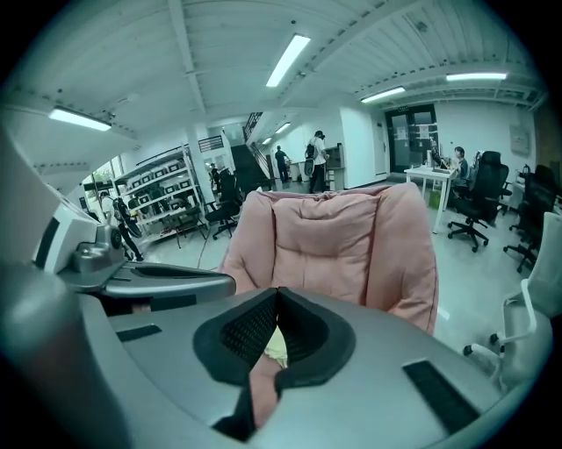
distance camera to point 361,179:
342.4cm.
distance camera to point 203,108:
220.7cm.
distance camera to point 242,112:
275.6cm.
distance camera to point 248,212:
51.0cm.
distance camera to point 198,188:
284.7cm.
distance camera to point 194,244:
223.1cm.
